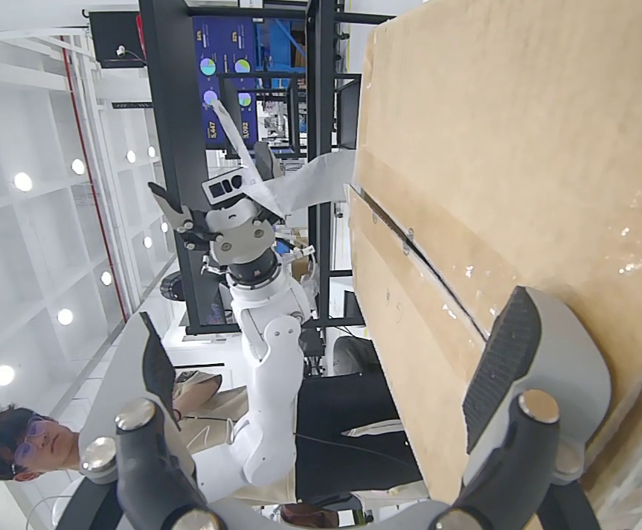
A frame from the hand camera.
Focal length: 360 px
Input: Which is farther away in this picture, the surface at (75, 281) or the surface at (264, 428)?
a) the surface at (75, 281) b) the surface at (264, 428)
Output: a
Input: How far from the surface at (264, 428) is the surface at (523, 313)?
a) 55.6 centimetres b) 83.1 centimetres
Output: a
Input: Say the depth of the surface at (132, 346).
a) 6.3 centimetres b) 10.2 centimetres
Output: b
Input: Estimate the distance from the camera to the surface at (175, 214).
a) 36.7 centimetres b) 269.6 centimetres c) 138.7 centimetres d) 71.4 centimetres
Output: a
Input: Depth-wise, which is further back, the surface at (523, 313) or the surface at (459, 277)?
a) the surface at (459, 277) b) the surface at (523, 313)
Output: a
